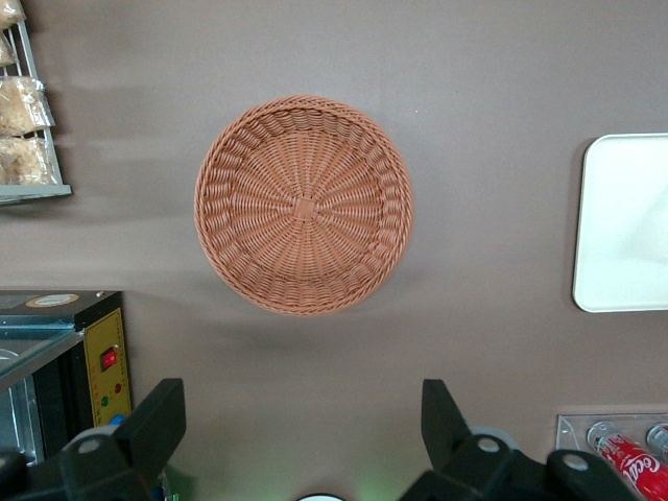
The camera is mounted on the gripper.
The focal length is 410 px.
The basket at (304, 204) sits 58.3 cm from the camera.
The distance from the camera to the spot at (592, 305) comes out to 62.4 cm.
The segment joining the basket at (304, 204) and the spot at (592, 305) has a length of 47.0 cm.
